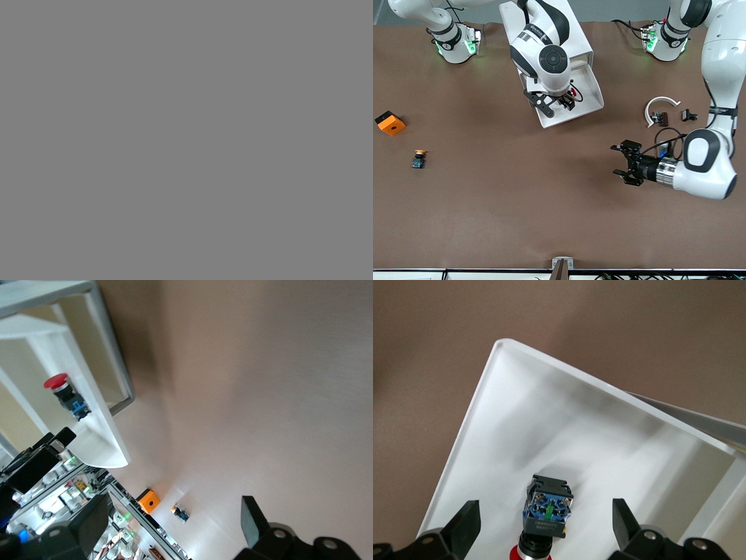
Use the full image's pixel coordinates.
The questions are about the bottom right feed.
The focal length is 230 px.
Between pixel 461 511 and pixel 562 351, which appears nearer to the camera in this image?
pixel 461 511

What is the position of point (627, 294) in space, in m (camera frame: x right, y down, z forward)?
(0.094, -0.177, 0.313)

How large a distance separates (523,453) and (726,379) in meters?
0.377

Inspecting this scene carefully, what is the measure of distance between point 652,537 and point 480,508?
0.155 meters

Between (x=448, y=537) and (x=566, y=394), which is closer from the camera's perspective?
(x=448, y=537)

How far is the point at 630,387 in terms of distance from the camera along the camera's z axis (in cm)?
35.2

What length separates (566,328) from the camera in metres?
0.311

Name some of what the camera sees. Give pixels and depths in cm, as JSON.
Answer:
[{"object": "button", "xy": [548, 509], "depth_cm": 18.1}]

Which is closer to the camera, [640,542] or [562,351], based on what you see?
[640,542]

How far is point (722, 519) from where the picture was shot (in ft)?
0.508

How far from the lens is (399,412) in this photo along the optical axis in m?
0.303

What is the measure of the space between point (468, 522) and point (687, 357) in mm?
376

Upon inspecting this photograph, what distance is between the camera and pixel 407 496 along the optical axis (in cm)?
33.3

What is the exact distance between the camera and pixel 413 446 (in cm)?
31.8

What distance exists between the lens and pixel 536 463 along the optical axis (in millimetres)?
203

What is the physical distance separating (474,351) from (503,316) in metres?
0.060

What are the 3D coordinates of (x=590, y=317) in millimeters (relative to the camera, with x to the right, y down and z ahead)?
(41, -143, 313)

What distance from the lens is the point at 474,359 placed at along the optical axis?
0.301m
